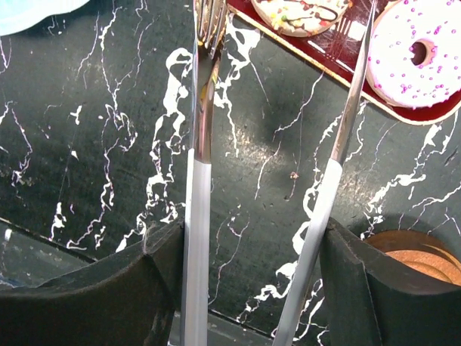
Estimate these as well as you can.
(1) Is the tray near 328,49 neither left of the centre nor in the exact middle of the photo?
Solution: yes
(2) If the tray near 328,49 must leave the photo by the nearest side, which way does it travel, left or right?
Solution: right
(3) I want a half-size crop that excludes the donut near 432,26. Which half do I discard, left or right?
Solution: right
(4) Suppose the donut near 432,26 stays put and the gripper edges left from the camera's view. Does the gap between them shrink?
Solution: no
